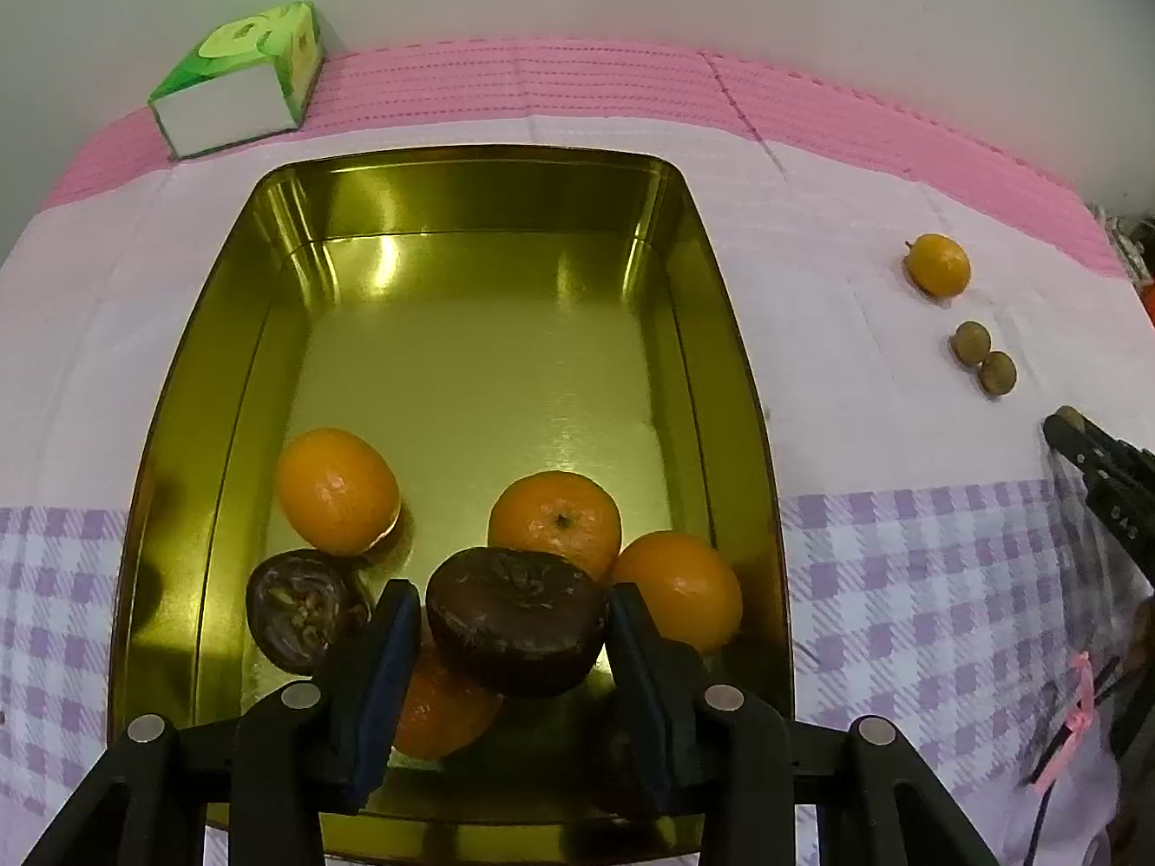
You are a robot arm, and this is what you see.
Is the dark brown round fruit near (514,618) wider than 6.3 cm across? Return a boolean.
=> false
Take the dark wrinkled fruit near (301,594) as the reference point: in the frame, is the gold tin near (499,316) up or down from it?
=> up
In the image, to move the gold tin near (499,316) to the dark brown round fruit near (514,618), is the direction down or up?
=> down
